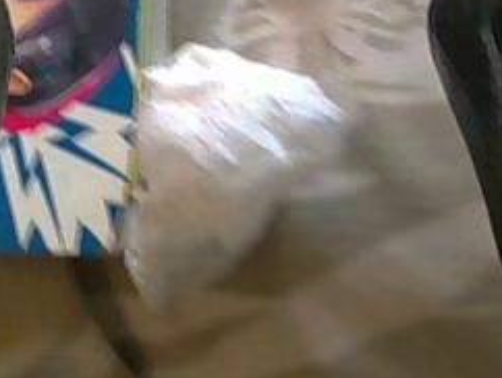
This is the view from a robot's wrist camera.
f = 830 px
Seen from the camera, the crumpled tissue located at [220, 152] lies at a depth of 18 cm.
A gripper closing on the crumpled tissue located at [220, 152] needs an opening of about 5 cm.
